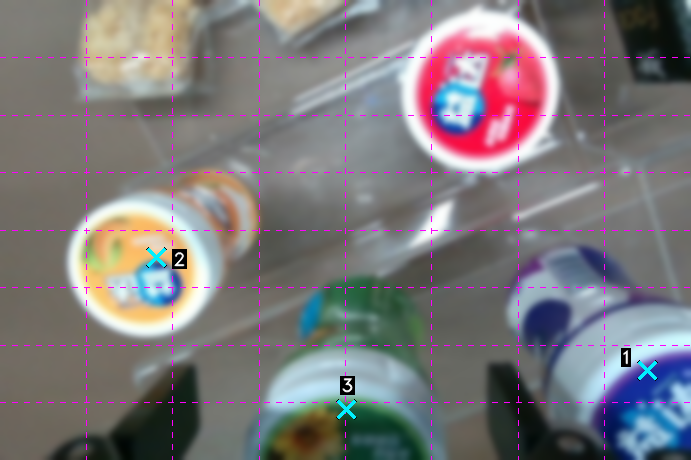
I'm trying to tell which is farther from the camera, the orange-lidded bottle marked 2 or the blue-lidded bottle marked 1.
The orange-lidded bottle

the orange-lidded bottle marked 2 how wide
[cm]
Approximately 5.3 centimetres

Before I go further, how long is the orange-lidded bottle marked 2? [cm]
Approximately 9.1 centimetres

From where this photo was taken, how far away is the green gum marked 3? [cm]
Approximately 12.5 centimetres

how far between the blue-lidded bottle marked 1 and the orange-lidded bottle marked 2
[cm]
Approximately 16.3 centimetres

